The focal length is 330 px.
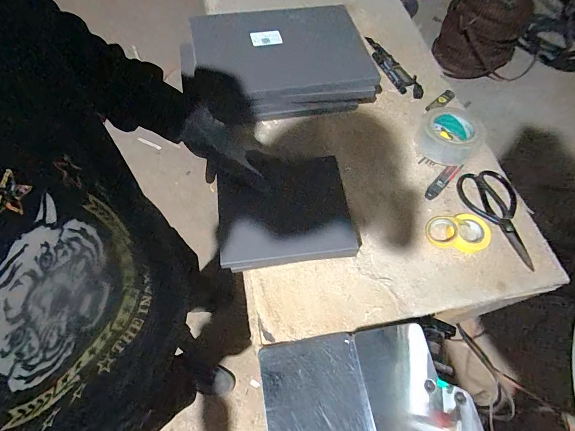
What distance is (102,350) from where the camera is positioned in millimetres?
319

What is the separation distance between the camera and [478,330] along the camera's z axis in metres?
1.366

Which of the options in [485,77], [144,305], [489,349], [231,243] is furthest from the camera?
[485,77]

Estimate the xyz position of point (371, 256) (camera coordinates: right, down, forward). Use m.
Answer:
(0.136, 0.067, 0.539)

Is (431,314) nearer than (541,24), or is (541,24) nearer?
(431,314)

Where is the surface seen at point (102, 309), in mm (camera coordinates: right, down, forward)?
(-167, 86, 302)

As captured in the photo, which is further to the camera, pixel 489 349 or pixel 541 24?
pixel 541 24

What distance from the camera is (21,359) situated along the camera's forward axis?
0.719 feet

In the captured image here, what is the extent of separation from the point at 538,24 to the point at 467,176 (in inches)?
82.12

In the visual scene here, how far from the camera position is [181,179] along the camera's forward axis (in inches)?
67.15

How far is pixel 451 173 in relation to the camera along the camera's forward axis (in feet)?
2.015

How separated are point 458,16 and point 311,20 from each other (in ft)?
5.084

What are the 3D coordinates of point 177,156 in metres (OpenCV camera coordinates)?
(-0.571, -0.309, 1.735)

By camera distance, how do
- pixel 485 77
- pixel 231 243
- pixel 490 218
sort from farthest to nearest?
pixel 485 77 → pixel 490 218 → pixel 231 243

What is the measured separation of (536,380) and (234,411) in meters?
1.097

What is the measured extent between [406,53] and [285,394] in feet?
3.180

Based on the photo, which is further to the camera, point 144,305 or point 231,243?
point 231,243

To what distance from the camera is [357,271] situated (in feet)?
1.730

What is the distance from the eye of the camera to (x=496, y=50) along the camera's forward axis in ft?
5.932

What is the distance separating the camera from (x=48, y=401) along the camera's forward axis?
256mm

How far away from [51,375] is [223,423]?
1.156 metres

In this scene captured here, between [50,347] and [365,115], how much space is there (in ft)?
2.067

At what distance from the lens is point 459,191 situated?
60.4 centimetres
